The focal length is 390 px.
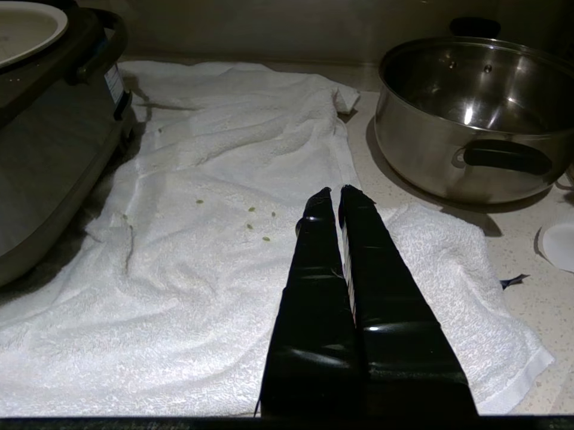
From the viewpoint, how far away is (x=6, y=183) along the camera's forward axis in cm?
31.4

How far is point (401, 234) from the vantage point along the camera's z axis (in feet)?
1.000

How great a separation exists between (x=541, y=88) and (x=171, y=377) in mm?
546

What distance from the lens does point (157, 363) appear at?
0.315 metres

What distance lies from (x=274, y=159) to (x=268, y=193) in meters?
0.069

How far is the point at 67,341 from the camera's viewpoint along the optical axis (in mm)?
330

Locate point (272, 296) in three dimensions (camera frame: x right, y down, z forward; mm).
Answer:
(-12, 75, 352)

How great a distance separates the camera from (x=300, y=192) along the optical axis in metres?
0.456

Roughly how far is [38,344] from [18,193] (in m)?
0.127

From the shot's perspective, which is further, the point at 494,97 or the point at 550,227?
the point at 494,97

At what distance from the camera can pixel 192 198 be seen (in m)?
0.451

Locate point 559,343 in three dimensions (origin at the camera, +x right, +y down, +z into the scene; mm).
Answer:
(244, 115, 324)

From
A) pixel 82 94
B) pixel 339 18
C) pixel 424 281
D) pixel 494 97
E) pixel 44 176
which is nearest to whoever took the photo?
pixel 424 281

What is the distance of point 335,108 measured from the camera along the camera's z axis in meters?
0.542

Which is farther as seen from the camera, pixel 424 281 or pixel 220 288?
pixel 220 288

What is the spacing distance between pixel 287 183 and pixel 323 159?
6.8 centimetres

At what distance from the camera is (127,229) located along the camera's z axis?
416 millimetres

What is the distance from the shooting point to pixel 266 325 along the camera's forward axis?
33.3 cm

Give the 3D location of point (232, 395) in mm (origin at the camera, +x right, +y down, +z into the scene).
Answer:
(-40, 136, 288)

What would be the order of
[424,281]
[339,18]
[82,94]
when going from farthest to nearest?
[339,18], [82,94], [424,281]

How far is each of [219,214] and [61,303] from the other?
0.556 ft

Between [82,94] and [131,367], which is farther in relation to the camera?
[82,94]

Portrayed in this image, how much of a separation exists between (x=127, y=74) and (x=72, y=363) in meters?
0.494
